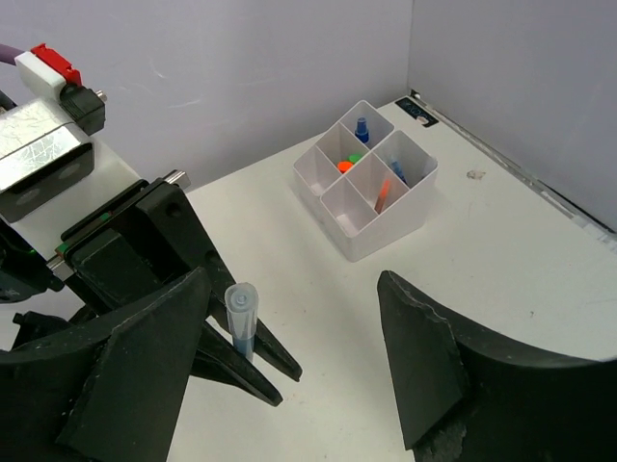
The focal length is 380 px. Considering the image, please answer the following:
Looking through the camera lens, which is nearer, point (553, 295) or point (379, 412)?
point (379, 412)

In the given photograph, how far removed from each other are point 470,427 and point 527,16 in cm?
66.1

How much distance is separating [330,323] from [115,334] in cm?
47.0

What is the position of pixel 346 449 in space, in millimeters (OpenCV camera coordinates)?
(44, 249, 438)

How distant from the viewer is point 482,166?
0.67m

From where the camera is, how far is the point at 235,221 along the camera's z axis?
2.205 feet

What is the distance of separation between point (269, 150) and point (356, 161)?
280 millimetres

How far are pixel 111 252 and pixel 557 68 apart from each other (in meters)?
0.64

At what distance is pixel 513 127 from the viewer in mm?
658

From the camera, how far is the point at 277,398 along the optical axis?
197mm

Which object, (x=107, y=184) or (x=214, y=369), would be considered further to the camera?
(x=214, y=369)

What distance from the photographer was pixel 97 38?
0.53 metres

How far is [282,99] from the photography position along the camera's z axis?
2.423 ft

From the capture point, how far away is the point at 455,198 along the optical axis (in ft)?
2.10

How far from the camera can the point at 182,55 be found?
59.8 centimetres

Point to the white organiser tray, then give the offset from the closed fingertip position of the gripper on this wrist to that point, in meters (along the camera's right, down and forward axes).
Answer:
(386, 231), offset (0.121, -0.024, 0.413)

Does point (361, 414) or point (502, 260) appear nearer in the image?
point (361, 414)

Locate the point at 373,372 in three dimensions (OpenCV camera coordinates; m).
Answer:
(0.084, 0.175, 0.488)
